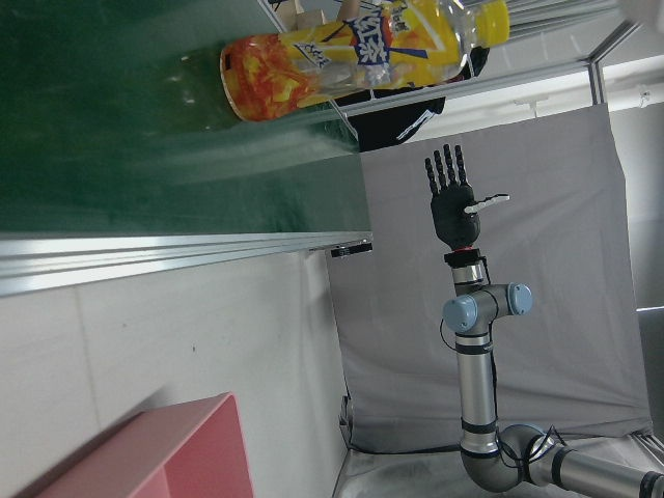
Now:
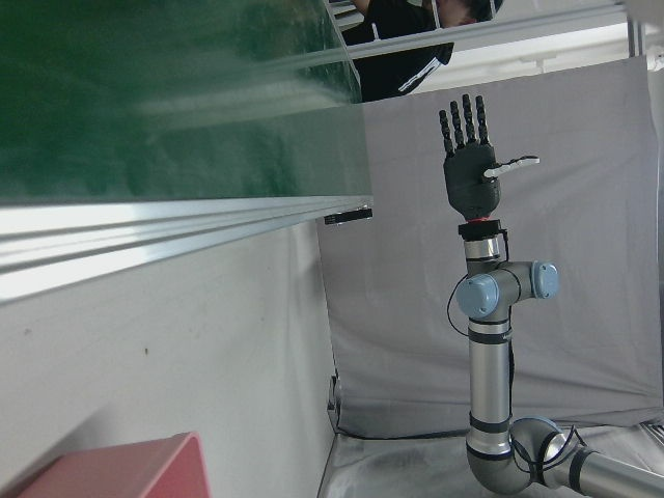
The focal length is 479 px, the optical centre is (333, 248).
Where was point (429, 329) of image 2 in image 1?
[430, 350]
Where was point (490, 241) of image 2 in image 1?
[473, 267]
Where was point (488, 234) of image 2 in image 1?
[469, 261]
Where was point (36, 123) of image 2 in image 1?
[192, 204]
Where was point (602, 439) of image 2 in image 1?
[594, 448]
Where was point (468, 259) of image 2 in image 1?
[456, 284]
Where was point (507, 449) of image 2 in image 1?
[495, 448]
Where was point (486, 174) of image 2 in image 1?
[466, 211]
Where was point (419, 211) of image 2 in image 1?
[416, 244]
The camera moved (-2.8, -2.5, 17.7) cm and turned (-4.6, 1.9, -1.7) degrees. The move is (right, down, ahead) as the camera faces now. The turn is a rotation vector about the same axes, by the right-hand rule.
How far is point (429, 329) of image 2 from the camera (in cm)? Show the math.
Same point in image 1: (430, 350)
Lens distortion: small
Corrected for the turn = (430, 350) rotated by (4.6, -1.9, 1.7) degrees = (410, 312)
Shift in x = 410 - 429 = -19 px
Pixels from centre = 410 - 333 = 77 px
Depth = (focal length * move right - pixels from centre * move ahead) / shift = (479 * (-2.8) - 77 * 17.7) / (-19) = (-1341.2 - 1362.9) / (-19) = -2704.1 / (-19) = 142.3 cm
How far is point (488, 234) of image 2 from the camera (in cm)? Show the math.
Same point in image 1: (469, 261)
Lens distortion: small
Corrected for the turn = (469, 261) rotated by (4.6, -1.9, 1.7) degrees = (452, 226)
Shift in x = 452 - 488 = -36 px
Pixels from centre = 452 - 333 = 119 px
Depth = (focal length * move right - pixels from centre * move ahead) / shift = (479 * (-2.8) - 119 * 17.7) / (-36) = (-1341.2 - 2106.3) / (-36) = -3447.5 / (-36) = 95.8 cm
